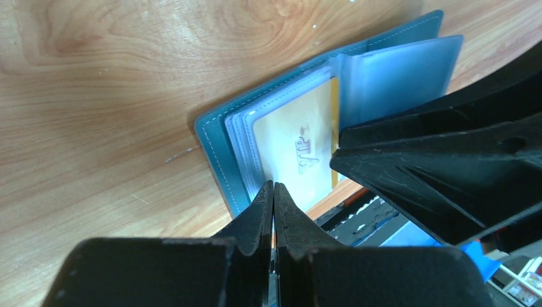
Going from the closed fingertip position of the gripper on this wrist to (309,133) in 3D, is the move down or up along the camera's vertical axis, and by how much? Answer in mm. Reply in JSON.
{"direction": "up", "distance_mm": 30}

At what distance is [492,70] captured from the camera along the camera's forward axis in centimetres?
29.4

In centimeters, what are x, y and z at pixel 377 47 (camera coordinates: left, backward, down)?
(-5.7, -15.5, -6.1)

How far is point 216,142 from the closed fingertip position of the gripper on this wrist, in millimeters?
42

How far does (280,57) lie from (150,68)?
2.26 inches

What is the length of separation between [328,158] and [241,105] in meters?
0.073

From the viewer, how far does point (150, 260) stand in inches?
1.24

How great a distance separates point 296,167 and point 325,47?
0.065 m

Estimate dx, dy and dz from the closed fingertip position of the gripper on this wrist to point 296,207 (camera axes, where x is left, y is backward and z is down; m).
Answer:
(-0.009, 0.044, 0.002)

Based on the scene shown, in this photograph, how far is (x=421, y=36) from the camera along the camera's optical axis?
0.171m

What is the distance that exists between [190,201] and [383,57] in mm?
123

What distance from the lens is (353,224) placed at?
0.287m

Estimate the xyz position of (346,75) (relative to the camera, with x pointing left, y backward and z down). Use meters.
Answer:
(-0.037, -0.146, -0.043)

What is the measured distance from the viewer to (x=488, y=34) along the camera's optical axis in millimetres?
243

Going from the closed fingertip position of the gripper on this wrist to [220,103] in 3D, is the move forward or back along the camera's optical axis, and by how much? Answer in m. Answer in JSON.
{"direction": "back", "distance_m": 0.027}

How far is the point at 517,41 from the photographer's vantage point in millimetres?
292

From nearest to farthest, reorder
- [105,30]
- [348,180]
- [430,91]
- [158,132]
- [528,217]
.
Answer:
[105,30]
[158,132]
[528,217]
[430,91]
[348,180]

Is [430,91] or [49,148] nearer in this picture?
[49,148]

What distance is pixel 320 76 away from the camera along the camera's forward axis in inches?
5.35

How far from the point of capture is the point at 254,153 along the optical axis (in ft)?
0.445

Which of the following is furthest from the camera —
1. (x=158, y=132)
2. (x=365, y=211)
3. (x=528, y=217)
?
(x=365, y=211)

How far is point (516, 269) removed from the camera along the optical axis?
11.645ft

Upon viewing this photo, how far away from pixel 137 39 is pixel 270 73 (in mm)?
58

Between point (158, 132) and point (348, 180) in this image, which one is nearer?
point (158, 132)

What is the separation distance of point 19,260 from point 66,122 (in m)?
0.061

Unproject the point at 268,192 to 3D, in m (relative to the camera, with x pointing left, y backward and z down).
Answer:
(0.004, -0.126, 0.016)

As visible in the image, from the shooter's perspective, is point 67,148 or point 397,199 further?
point 397,199
